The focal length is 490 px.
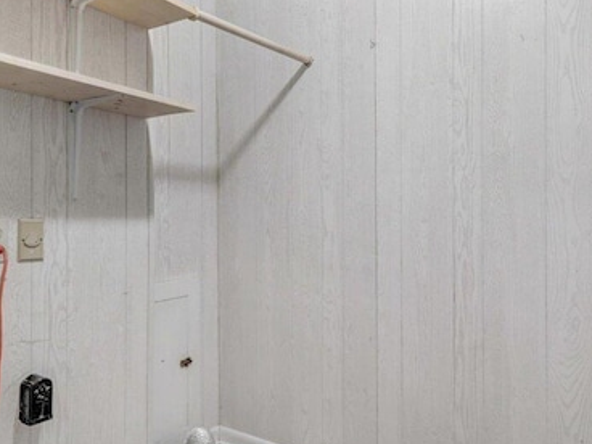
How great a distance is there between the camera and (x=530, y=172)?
1627 mm

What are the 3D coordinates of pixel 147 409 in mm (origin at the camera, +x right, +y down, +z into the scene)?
(-499, 630, 1675)

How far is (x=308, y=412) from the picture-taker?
84.2 inches

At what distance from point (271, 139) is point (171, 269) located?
727 millimetres

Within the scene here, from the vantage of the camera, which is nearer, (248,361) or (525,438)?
(525,438)

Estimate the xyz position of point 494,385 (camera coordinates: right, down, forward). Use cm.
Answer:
(69, 57, 170)

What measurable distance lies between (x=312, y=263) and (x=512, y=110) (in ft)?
3.23

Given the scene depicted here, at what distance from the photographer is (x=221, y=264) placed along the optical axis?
2.39 metres

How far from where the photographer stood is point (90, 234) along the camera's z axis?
1.50 m

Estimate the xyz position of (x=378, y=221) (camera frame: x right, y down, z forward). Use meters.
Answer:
(0.33, 0.00, 1.94)

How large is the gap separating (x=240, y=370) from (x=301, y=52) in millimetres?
1482

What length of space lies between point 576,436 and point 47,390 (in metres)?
1.60

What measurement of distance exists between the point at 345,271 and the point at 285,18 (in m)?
1.14

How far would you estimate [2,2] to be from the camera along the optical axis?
1.26 m

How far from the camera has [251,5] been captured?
227cm

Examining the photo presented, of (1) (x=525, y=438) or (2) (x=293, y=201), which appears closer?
(1) (x=525, y=438)

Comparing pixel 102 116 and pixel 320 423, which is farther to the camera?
pixel 320 423

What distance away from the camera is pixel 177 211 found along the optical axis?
86.5 inches

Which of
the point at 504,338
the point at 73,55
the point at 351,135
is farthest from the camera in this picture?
the point at 351,135

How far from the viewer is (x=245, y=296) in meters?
2.31

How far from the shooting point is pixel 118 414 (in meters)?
1.58

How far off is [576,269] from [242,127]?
1.49m

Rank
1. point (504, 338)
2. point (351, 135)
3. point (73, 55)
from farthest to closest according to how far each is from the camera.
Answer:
point (351, 135) → point (504, 338) → point (73, 55)
